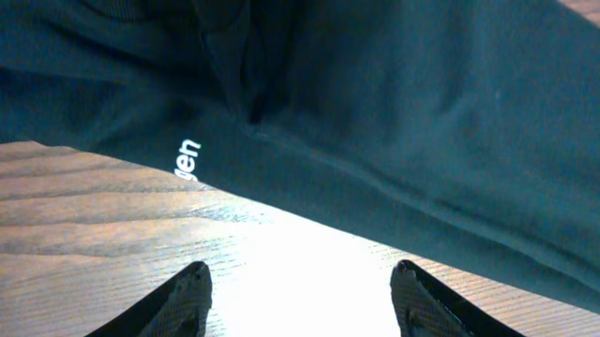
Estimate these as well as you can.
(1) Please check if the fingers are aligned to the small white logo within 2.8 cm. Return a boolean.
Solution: false
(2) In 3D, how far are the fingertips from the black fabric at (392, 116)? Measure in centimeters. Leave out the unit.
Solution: 11.1
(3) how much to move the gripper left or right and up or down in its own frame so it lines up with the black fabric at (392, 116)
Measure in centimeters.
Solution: 5.1 to the right and 2.3 up
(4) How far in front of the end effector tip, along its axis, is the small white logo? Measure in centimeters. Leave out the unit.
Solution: 7.2
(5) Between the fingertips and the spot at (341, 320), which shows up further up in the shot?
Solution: the fingertips
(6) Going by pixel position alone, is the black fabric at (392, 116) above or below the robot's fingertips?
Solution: above
